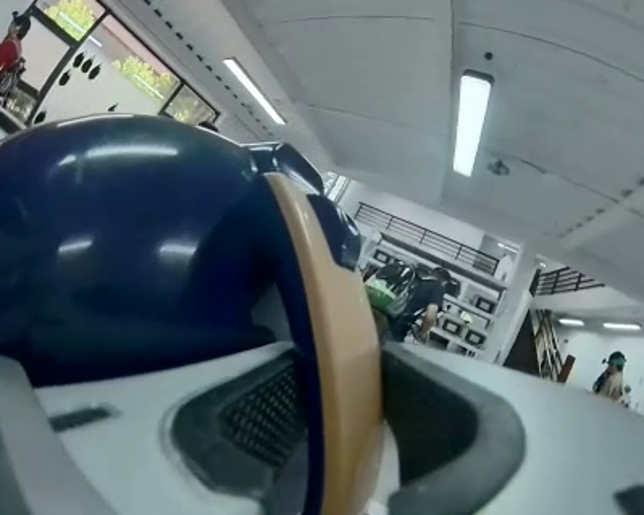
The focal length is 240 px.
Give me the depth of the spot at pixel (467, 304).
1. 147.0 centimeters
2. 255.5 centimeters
2

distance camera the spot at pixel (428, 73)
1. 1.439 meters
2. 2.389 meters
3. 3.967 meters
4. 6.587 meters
1

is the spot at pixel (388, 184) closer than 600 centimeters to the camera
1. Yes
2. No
1

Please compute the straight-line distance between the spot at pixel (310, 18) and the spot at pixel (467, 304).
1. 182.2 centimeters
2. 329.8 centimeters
2

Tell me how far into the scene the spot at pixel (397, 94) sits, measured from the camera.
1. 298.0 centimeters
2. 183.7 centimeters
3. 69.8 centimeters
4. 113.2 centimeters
2

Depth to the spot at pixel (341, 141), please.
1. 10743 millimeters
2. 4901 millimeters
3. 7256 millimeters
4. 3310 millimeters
4

